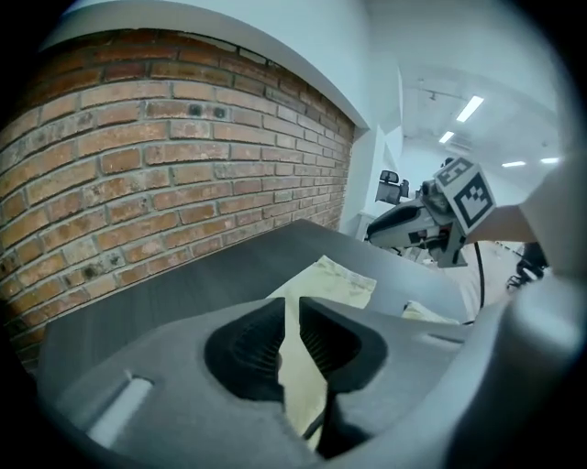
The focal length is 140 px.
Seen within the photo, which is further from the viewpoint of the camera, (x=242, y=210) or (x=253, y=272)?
(x=242, y=210)

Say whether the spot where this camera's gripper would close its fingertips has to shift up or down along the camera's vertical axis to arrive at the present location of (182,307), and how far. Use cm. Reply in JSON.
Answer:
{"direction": "down", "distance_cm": 12.2}

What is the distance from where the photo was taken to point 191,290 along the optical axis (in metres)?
0.29

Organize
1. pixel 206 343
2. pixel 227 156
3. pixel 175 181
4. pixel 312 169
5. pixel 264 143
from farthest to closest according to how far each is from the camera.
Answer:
pixel 312 169 → pixel 264 143 → pixel 227 156 → pixel 175 181 → pixel 206 343

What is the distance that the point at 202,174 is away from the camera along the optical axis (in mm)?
338

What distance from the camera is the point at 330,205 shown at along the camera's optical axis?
103.1cm

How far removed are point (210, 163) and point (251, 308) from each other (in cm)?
41.8

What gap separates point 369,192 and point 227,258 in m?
1.18

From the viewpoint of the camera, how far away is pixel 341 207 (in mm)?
1218

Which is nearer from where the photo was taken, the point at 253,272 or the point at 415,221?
the point at 415,221

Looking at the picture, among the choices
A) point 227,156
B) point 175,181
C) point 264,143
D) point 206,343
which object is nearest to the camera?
point 206,343

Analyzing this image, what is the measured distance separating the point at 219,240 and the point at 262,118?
0.46 metres

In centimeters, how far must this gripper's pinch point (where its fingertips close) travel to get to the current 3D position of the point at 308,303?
1.4

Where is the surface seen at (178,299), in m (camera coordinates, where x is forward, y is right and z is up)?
(0.257, -0.277, -0.166)

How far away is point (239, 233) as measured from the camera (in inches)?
19.89

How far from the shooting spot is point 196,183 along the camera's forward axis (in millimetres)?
335

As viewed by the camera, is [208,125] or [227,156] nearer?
[208,125]

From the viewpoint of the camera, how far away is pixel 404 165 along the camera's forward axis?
3.55m

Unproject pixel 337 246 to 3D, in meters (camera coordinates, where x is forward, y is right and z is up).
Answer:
(0.542, 0.176, -0.063)

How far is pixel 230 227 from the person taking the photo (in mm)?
468

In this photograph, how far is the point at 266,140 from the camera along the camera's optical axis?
1.484ft

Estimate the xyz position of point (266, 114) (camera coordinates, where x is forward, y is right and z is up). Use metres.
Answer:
(0.406, -0.097, 0.424)

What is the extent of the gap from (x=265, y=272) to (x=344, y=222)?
1.06 meters

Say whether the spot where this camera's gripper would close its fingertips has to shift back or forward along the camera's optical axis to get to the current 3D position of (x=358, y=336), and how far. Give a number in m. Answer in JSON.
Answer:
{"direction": "back", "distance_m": 0.057}

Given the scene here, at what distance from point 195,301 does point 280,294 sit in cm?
20.5

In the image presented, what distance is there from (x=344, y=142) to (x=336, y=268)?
936 millimetres

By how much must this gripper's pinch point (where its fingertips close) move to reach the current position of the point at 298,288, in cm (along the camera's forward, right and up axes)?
(23.5, 0.6, -9.5)
